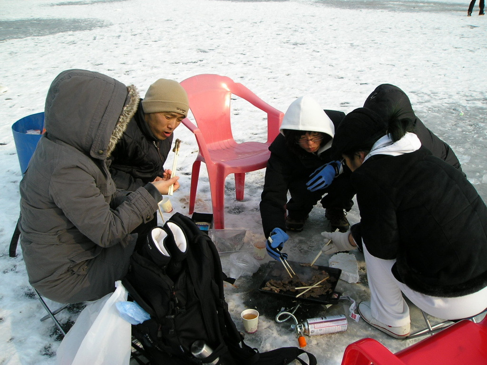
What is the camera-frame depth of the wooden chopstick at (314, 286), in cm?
235.3
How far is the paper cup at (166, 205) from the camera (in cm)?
314.8
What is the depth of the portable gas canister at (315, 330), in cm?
212.9
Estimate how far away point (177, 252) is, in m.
1.75
